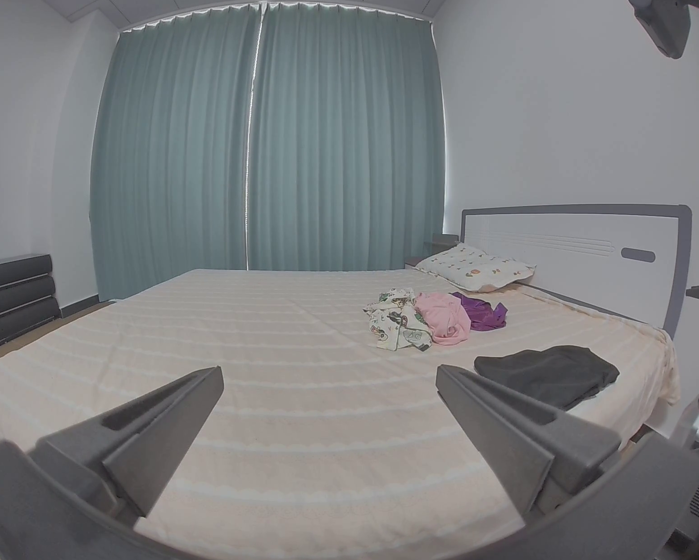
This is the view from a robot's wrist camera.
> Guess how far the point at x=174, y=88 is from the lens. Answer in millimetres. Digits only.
1274
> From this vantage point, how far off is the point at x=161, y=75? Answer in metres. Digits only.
1.203
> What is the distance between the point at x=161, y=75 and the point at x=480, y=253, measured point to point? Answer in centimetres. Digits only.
299.9
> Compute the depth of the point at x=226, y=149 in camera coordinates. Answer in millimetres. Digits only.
1522
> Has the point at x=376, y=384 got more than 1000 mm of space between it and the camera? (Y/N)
N
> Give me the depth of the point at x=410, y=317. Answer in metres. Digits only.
0.657
